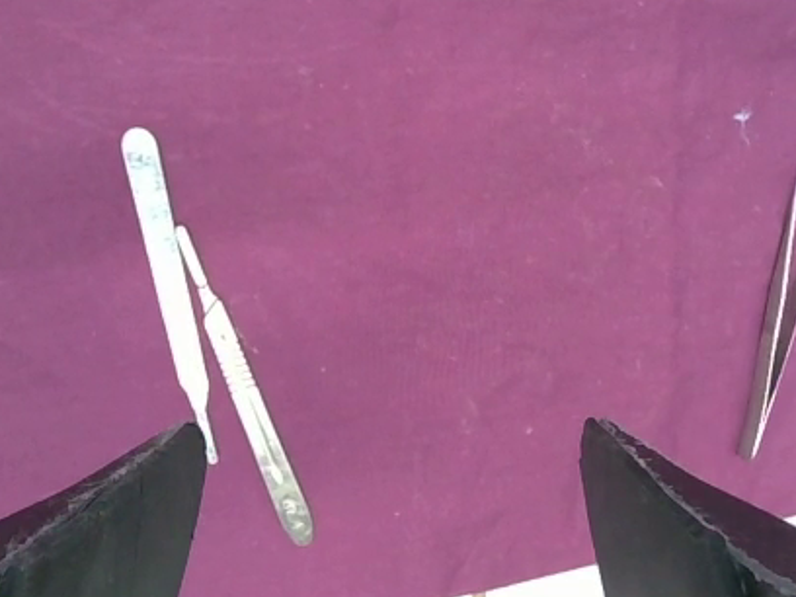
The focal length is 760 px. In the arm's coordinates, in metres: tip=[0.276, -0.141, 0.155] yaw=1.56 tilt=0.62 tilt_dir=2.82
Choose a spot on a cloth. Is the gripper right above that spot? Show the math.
Cloth: at (486, 94)
Going straight down, the gripper lands at: (329, 276)
Error right in the image ≈ 0.058 m
Error up in the image ≈ 0.065 m
Image right, in the arm's axes = (cos(yaw), sin(yaw)) = (cos(1.56), sin(1.56)) = (0.011, 1.000)
Image up, in the arm's axes = (-sin(yaw), cos(yaw)) = (-1.000, 0.011)
Move = error right × image right + error up × image up = 0.058 × (0.011, 1.000) + 0.065 × (-1.000, 0.011) = (-0.064, 0.059) m
Goal = tip + move = (0.276, -0.141) + (-0.064, 0.059) = (0.212, -0.082) m
Length of the move = √((-0.064)² + 0.059²) = 0.087 m
Lined up (within 0.02 m)? 0.087 ≥ 0.02, so no
